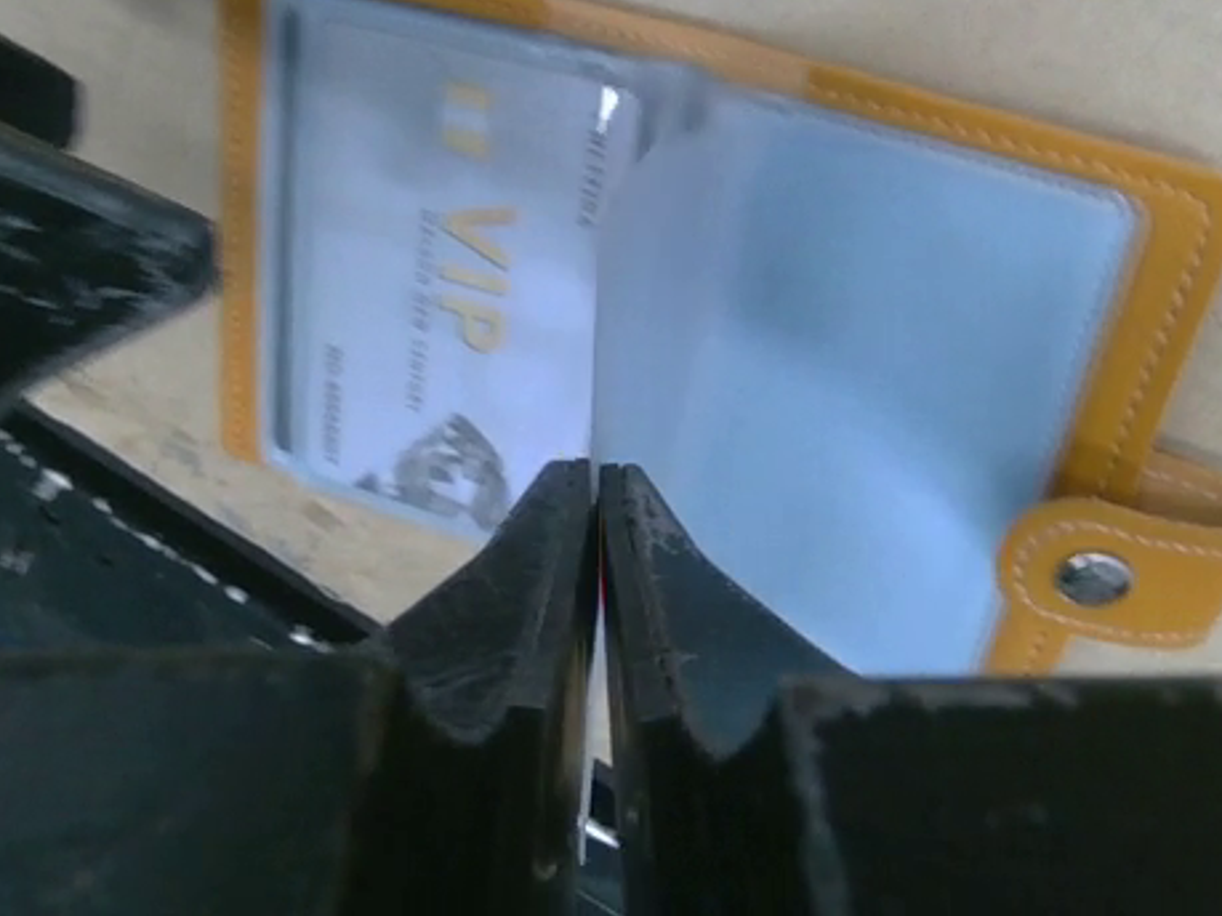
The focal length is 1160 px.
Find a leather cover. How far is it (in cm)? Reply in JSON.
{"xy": [1146, 507], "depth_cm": 16.3}
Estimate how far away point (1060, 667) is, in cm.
18.1
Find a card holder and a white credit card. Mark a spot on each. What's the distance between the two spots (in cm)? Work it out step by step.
Card holder: pixel (621, 238), depth ≈ 18.1 cm
White credit card: pixel (464, 121), depth ≈ 18.0 cm
Difference across the image ≈ 3.0 cm
Depth difference = 18.1 - 18.0 = 0.1 cm
Total distance = √(difference across the image² + depth difference²) = √(3.0² + 0.1²) = 3.0 cm
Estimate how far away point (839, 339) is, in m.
0.173
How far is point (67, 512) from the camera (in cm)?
26.8
